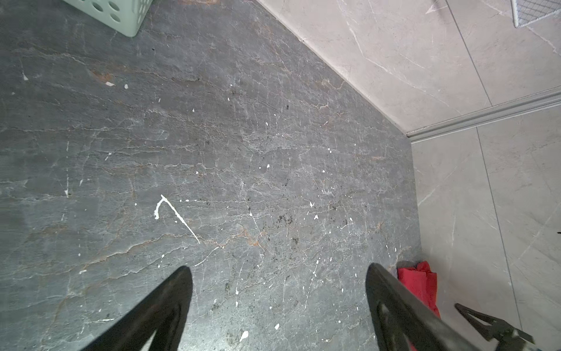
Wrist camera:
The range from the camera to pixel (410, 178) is 0.69 m.
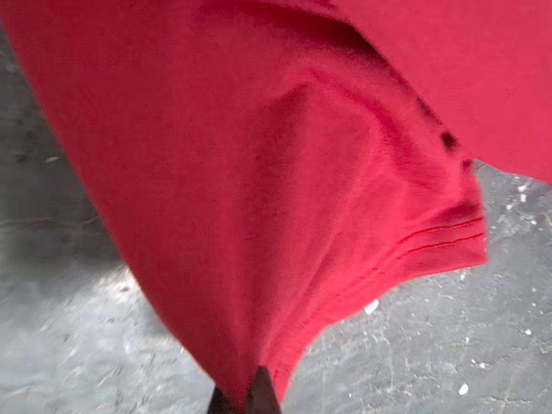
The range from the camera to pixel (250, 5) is 0.09 m.
